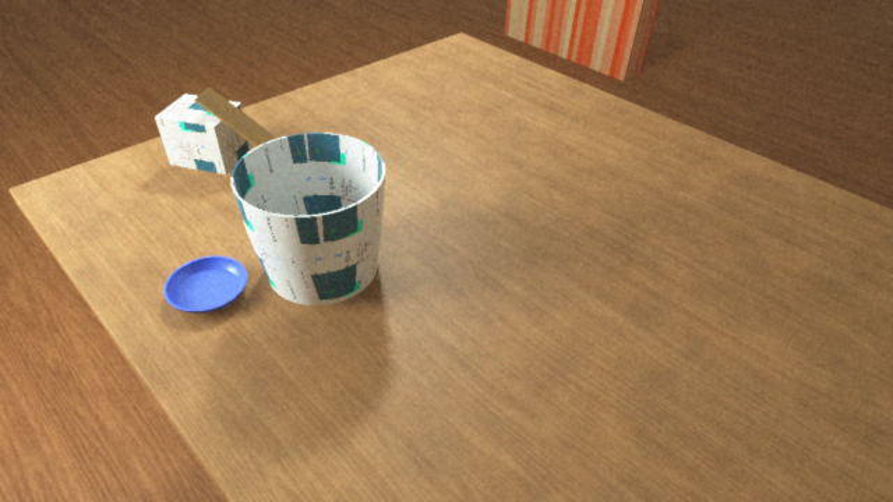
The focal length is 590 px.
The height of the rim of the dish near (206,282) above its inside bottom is 1.2 cm.
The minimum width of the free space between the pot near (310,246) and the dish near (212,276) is 2.1 cm.
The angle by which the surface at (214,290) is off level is 0°.
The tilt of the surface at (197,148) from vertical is 0°.
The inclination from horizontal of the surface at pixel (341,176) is 84°.
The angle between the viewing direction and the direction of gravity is 49°.
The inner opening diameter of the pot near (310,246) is 16.5 cm.
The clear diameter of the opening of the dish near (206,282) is 9.0 cm.
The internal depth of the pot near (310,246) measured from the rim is 14.2 cm.
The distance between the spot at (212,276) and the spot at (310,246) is 18.3 cm.
